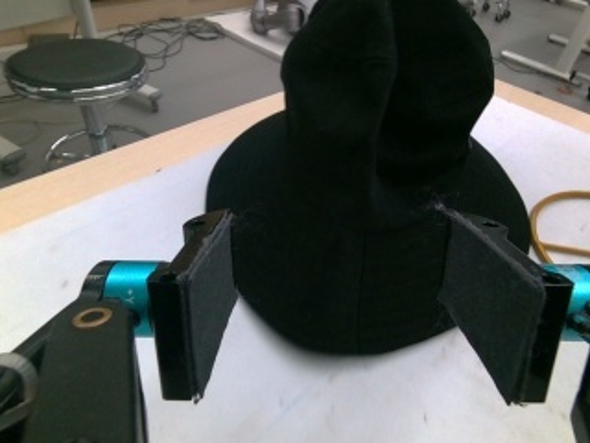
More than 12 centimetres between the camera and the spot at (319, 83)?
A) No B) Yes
B
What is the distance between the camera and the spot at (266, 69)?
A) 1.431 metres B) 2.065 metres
B
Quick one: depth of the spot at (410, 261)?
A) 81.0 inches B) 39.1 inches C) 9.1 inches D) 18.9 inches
C
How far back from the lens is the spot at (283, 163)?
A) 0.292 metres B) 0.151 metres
A
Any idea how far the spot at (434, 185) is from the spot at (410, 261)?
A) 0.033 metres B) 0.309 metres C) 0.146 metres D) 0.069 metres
D
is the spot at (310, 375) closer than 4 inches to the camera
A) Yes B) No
B
